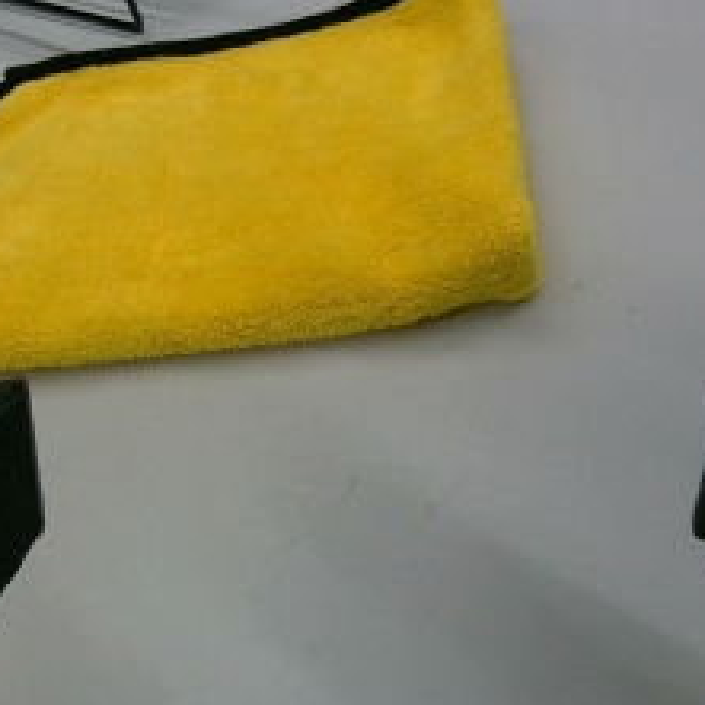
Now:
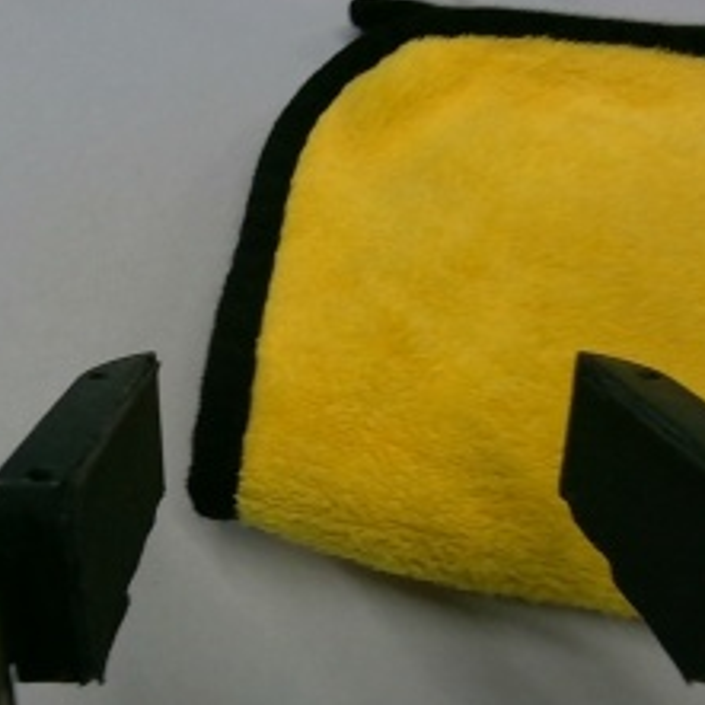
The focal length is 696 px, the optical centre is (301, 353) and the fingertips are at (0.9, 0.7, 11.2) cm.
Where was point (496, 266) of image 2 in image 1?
[32, 198]
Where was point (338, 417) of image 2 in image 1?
out of view
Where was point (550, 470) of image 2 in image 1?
[25, 290]
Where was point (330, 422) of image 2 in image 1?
out of view
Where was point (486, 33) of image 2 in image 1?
[60, 71]
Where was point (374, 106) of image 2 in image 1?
out of view
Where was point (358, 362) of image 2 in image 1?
out of view
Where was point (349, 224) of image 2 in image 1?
out of view
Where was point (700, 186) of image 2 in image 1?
[166, 127]
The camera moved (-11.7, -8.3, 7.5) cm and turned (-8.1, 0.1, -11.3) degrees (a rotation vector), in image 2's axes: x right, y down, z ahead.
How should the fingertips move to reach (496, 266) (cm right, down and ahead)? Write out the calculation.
In image 1: (32, 198)
Lens distortion: small
With the camera's turn undone = (32, 198) rotated by (8.1, -0.1, 11.3) degrees = (65, 38)
Disparity in x = 65 - 496 = -431 px
Pixels from centre = 65 - 301 = -236 px
Depth = (focal length * move right - pixels from centre * move ahead) / disparity = (696 * (-11.7) - (-236) * 7.5) / (-431) = (-8143.2 - (-1770)) / (-431) = -6373.2 / (-431) = 14.8 cm
Right of the camera = (x - centre x) * depth / focal length = (496 - 301) * 14.8 / 696 = 4.1 cm
Down from the camera = (y - centre y) * depth / focal length = (266 - 353) * 14.8 / 696 = -1.9 cm
Offset = (right, down, depth) - fingertips = (4.1, -1.9, 14.8) - (0.9, 0.7, 11.2) = (3.2, -2.6, 3.6) cm
Between the fingers? no
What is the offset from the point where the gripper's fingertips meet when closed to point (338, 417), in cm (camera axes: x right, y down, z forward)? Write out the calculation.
In image 1: out of view, so can't triangulate
Estimated depth ~ 12.9 cm
Right of the camera = (x - centre x) * depth / focal length = (338 - 301) * 12.9 / 696 = 0.7 cm
Down from the camera = (y - centre y) * depth / focal length = (417 - 353) * 12.9 / 696 = 1.2 cm
Offset = (right, down, depth) - fingertips = (0.7, 1.2, 12.9) - (0.9, 0.7, 11.2) = (-0.2, 0.5, 1.7) cm
Between the fingers? maybe
